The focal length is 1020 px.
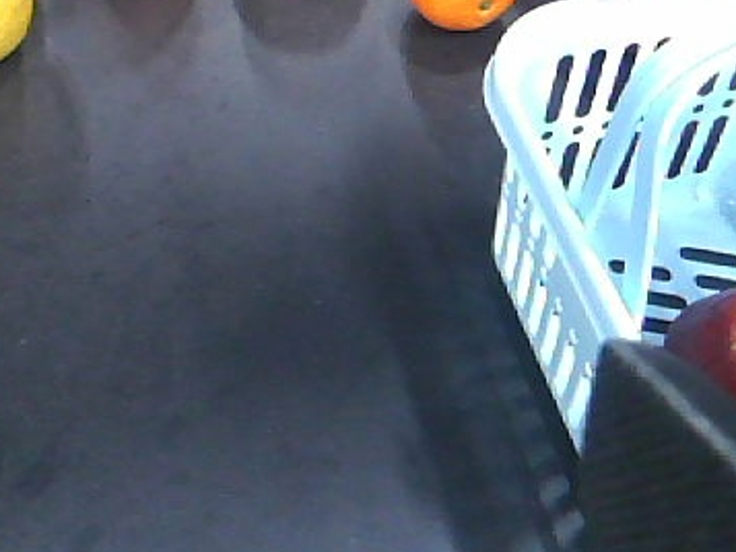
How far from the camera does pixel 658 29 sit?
1.525 ft

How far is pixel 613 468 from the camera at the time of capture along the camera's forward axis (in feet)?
0.387

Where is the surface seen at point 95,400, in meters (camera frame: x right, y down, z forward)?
(-0.132, 0.061, 0.497)

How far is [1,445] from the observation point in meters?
0.481

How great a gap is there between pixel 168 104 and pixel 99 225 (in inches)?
3.81

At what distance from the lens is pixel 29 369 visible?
0.503m

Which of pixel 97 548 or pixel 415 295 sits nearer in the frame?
pixel 97 548

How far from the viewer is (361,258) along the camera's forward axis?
0.554 m

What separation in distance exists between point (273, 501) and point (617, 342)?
1.244 ft

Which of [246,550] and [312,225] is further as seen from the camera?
[312,225]

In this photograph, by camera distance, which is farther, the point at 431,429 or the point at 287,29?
the point at 287,29

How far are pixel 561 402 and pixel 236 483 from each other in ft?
0.506

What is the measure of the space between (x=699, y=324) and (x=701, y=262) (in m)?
0.100

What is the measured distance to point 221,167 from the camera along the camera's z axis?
581 mm

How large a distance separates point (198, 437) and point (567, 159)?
0.235 meters

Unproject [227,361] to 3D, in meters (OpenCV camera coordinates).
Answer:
(-0.070, 0.043, 0.514)

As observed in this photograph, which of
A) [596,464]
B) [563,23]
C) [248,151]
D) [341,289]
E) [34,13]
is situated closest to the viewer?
[596,464]

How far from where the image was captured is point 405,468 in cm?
49.3

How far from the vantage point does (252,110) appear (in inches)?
23.89

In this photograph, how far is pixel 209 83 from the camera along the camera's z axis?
0.616 metres

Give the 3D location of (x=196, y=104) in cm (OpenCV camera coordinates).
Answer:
(-10.4, -10.4, 60.7)

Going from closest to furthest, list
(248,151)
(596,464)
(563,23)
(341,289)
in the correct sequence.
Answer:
1. (596,464)
2. (563,23)
3. (341,289)
4. (248,151)

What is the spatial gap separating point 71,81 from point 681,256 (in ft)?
1.206
